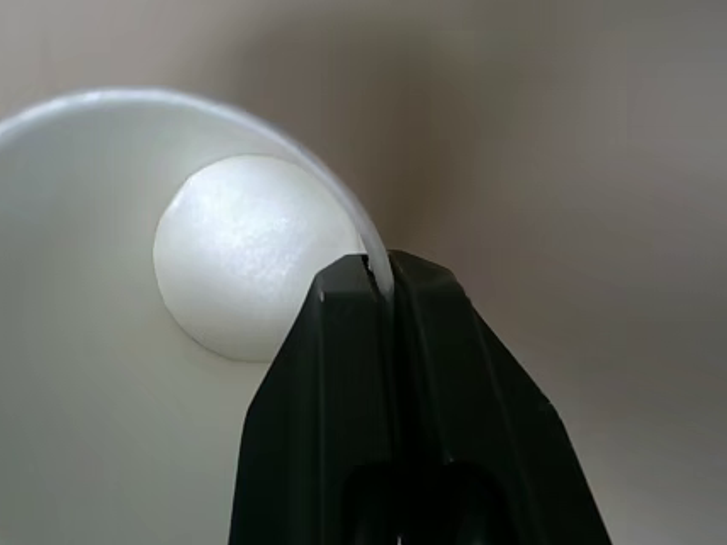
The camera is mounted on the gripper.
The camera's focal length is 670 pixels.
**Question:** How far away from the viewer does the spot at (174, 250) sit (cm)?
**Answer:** Roughly 14.6 centimeters from the viewpoint.

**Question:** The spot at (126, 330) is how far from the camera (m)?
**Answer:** Maybe 0.138 meters.

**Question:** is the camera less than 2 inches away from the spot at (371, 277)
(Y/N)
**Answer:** N

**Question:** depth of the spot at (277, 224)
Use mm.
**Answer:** 140 millimeters.

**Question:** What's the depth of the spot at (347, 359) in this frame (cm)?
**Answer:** Roughly 7.0 centimeters from the viewpoint.

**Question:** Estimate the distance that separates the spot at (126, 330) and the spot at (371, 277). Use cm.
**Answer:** 7.4 centimeters or so.

